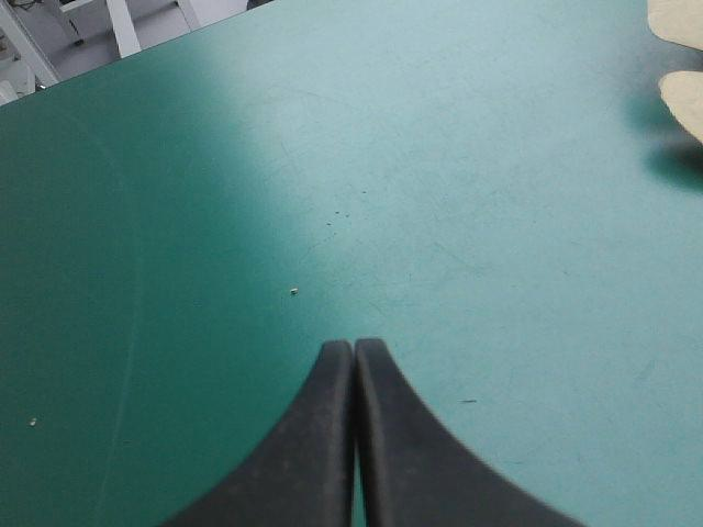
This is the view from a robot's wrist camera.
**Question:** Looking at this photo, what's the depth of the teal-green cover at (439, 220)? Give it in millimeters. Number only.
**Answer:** 419

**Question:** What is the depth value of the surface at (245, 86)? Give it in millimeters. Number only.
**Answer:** 602

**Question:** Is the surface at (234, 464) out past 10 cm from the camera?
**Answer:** yep

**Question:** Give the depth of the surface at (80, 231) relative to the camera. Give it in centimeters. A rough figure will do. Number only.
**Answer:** 49

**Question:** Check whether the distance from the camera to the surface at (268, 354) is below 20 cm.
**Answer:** nope

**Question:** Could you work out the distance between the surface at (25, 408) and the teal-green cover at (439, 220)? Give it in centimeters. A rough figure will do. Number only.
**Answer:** 32

